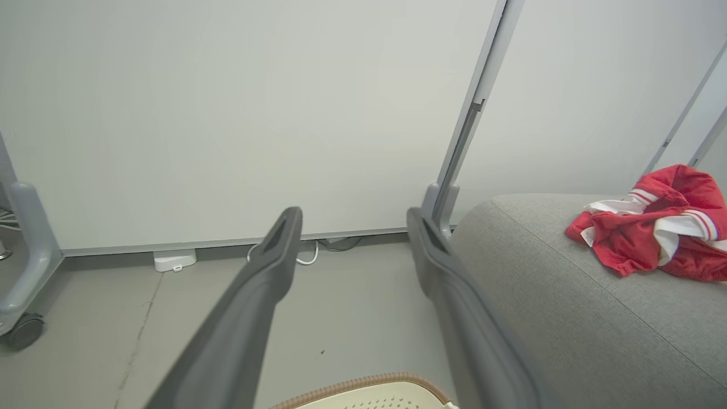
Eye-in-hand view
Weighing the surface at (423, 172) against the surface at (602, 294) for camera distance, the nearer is the surface at (602, 294).
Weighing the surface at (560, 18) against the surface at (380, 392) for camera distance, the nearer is the surface at (380, 392).
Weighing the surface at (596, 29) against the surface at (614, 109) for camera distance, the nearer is the surface at (596, 29).
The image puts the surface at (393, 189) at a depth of 81.1 cm.
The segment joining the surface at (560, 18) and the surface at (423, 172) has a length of 52.7 cm.
